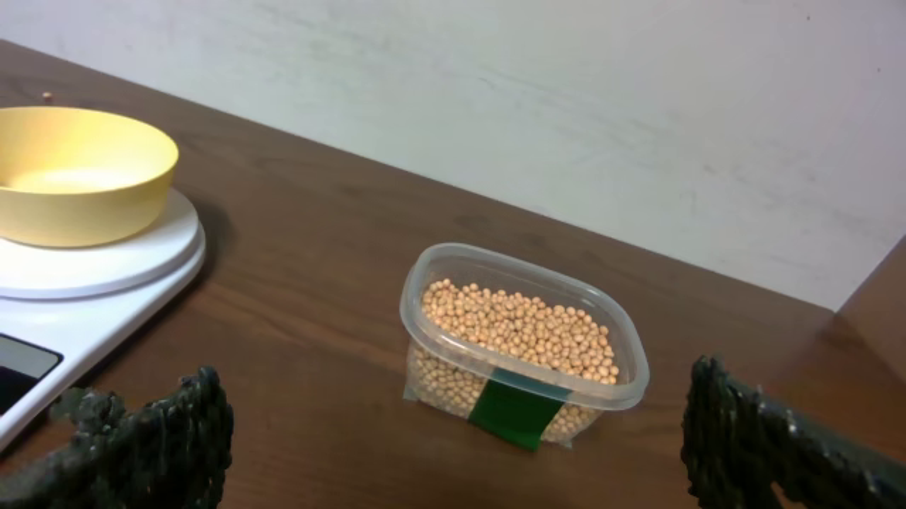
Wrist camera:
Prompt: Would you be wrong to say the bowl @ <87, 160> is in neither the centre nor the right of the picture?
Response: no

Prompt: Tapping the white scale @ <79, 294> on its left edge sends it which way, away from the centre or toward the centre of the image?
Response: toward the centre

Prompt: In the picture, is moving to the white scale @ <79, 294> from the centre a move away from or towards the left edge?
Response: towards

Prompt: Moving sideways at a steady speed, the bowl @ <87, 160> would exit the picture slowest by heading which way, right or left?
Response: right

